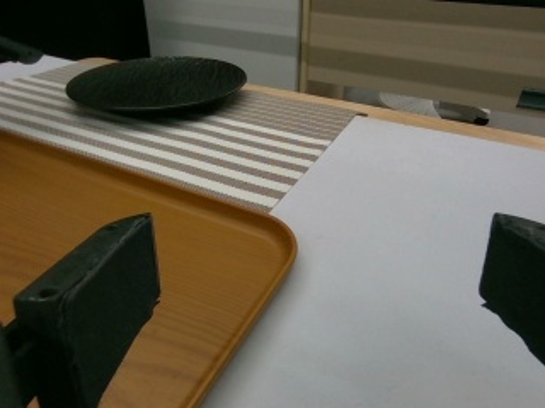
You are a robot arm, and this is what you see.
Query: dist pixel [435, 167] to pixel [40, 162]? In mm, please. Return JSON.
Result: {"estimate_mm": 339}
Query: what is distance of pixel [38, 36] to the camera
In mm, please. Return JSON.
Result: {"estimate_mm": 1147}
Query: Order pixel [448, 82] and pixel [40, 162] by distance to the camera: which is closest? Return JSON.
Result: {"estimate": "pixel [40, 162]"}
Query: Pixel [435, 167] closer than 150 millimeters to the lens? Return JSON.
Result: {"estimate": false}
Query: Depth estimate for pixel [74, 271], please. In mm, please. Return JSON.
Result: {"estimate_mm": 67}
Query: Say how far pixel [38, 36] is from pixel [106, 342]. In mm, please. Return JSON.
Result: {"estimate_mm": 1384}
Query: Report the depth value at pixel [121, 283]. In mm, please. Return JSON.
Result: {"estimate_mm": 76}
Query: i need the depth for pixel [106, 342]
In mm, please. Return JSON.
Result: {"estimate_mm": 70}
